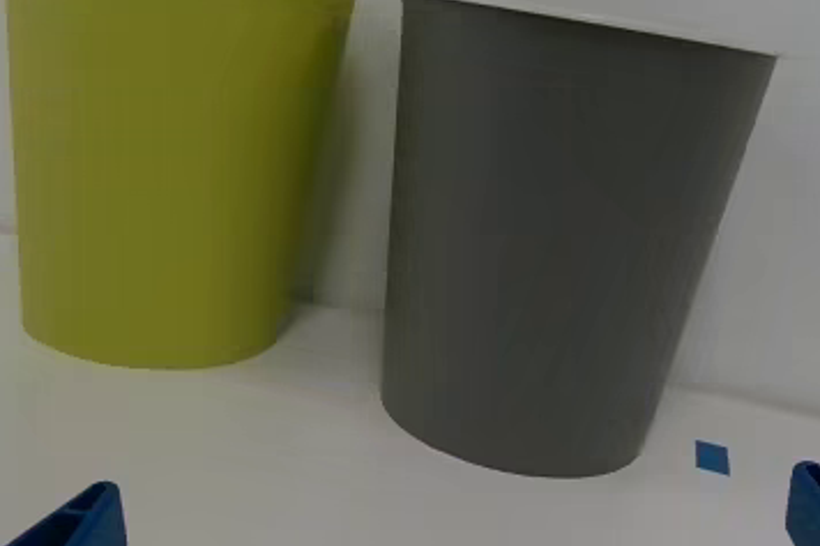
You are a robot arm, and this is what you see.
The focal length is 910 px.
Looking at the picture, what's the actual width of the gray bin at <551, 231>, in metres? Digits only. 0.161
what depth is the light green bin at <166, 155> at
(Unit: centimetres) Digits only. 46.8
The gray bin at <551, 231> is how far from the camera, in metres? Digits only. 0.422
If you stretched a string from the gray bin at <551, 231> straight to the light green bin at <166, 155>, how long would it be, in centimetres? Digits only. 20.4
